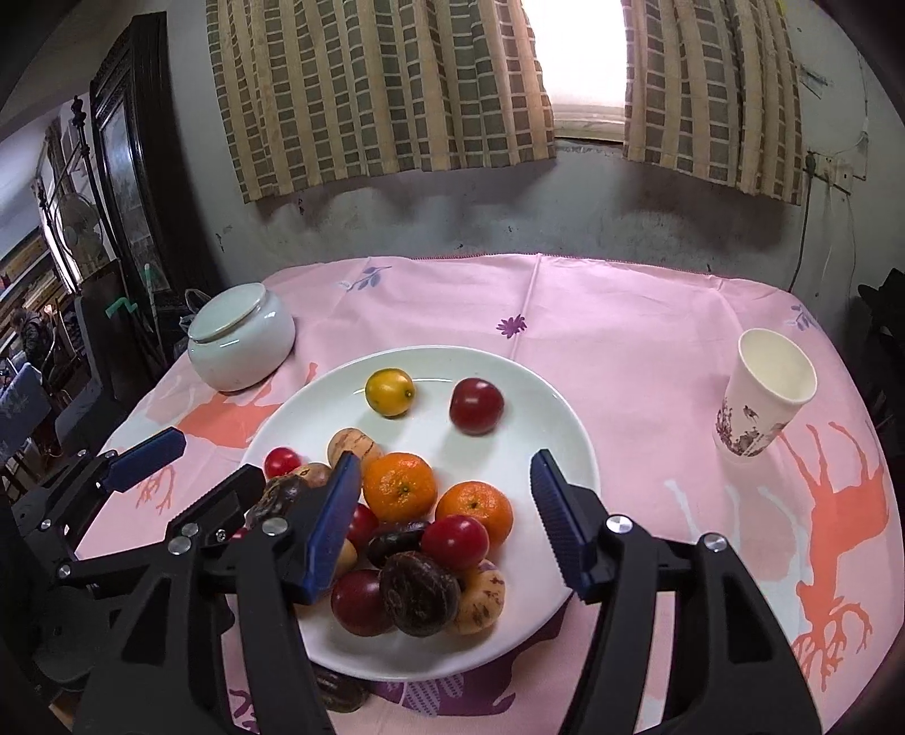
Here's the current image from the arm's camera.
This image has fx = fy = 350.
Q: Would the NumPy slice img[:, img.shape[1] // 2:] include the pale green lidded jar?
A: no
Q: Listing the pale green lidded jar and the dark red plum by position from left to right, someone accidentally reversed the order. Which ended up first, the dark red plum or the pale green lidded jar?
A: the dark red plum
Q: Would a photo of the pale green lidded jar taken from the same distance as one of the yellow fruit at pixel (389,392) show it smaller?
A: no
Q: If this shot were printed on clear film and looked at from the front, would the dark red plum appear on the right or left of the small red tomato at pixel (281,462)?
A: right
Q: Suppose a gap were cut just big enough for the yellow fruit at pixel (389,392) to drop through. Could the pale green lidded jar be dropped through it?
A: no
